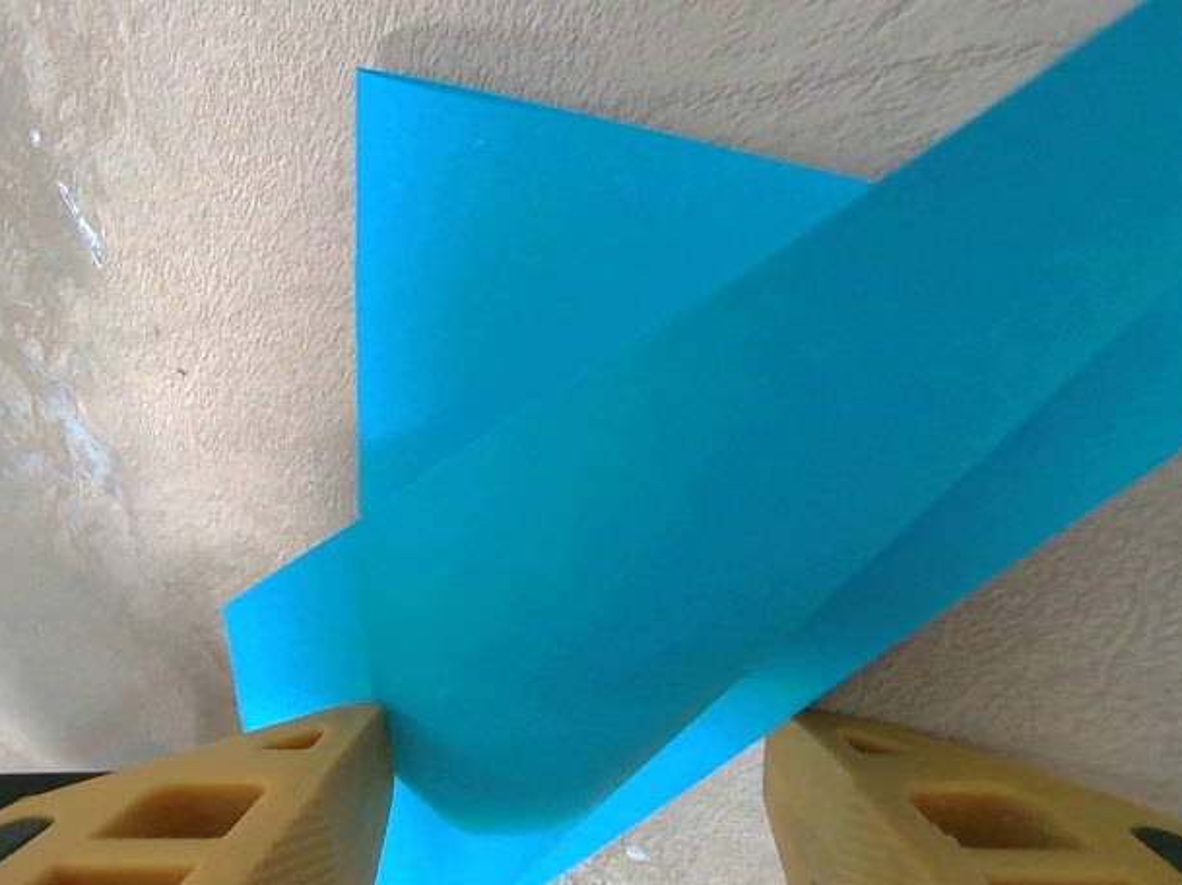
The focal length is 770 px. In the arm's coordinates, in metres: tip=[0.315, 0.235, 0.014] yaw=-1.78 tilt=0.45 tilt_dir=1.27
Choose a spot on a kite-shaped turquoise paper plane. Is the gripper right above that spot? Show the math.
Kite-shaped turquoise paper plane: at (715, 412)
Spot straight below the gripper: (589, 736)
Offset right in the picture: about 0.013 m
Offset up in the picture: about 0.044 m
Picture right, in the arm's axes = (cos(yaw), sin(yaw)) = (cos(-1.78), sin(-1.78)) = (-0.208, -0.978)
Picture up, in the arm's axes = (-sin(yaw), cos(yaw)) = (0.978, -0.208)
Move = offset right * picture right + offset up * picture up = 0.013 * (-0.208, -0.978) + 0.044 * (0.978, -0.208) = (0.040, -0.022) m
New position = tip + move = (0.315, 0.235) + (0.040, -0.022) = (0.355, 0.213) m
Distance to move = sqrt(0.040^2 + (-0.022)^2) = 0.046 m
Lined up (within 0.02 m)? 0.046 >= 0.02, so no
